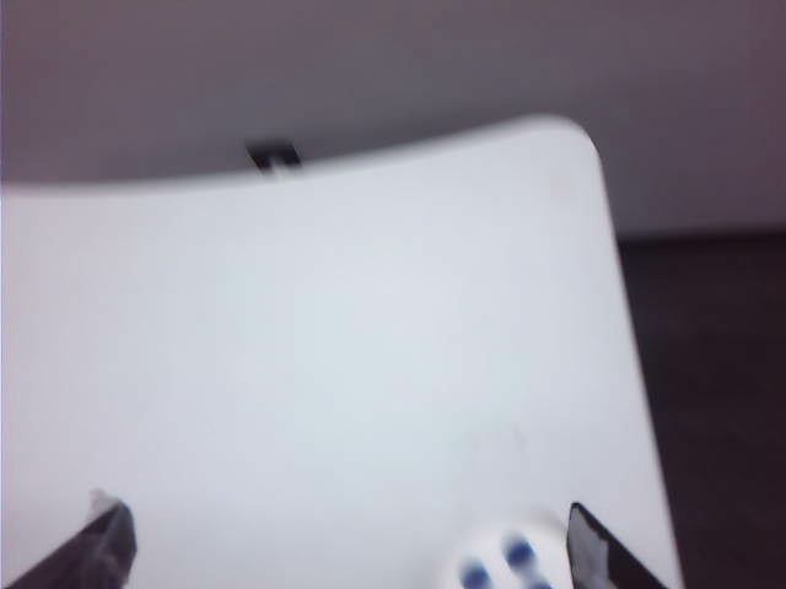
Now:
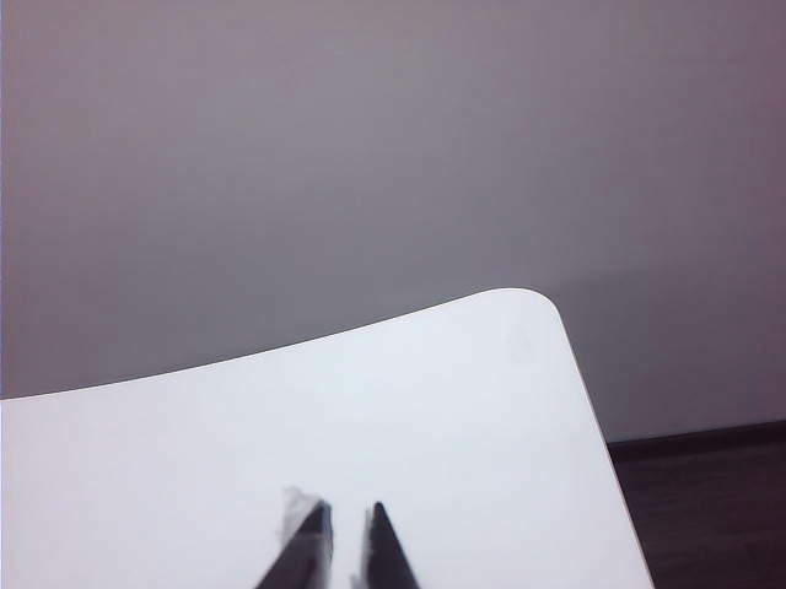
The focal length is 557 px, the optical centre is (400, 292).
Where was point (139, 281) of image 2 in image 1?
[180, 74]
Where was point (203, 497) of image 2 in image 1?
[307, 301]
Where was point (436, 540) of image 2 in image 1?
[492, 346]
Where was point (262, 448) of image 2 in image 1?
[348, 266]
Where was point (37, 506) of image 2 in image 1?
[168, 298]
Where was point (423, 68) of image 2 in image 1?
out of view
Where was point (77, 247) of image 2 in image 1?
[117, 36]
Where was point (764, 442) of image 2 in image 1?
[744, 251]
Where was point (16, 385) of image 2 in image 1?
[63, 165]
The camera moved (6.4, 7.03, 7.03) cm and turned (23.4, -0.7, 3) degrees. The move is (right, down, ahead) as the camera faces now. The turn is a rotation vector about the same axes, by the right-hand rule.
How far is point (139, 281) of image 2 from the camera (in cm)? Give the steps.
In image 1: (180, 74)
Lens distortion: small
Corrected for the turn = (180, 74) rotated by (-23.4, 0.7, -3) degrees = (197, 323)
Parallax in x = 197 - 139 = 58 px
Pixels from centre = 197 - 400 = -203 px
Depth = (focal length × move right - pixels from centre × move ahead) / parallax = (557 × 6.4 - (-203) × 7.03) / 58 = (3564.8 - (-1427.09)) / 58 = 4991.89 / 58 = 86.1 cm
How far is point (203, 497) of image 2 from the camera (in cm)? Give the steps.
In image 1: (307, 301)
Lens distortion: small
Corrected for the turn = (307, 301) rotated by (-23.4, 0.7, -3) degrees = (312, 549)
Parallax in x = 312 - 203 = 109 px
Pixels from centre = 312 - 400 = -88 px
Depth = (focal length × move right - pixels from centre × move ahead) / parallax = (557 × 6.4 - (-88) × 7.03) / 109 = (3564.8 - (-618.64)) / 109 = 4183.44 / 109 = 38.4 cm
